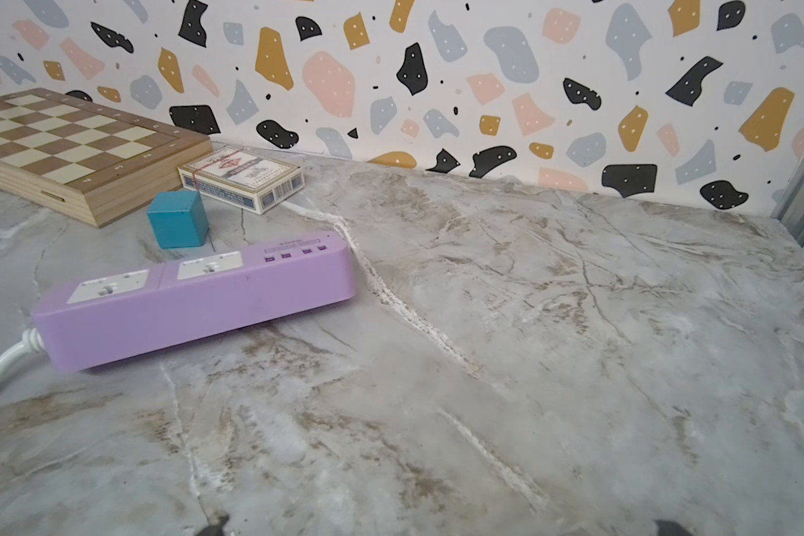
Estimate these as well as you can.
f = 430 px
Q: What depth would a depth sensor at the camera report for the lilac power strip at (113, 317)? [inches]
A: 8.6 inches
Q: Is the lilac power strip at (113, 317)'s width under 4 inches?
A: Yes
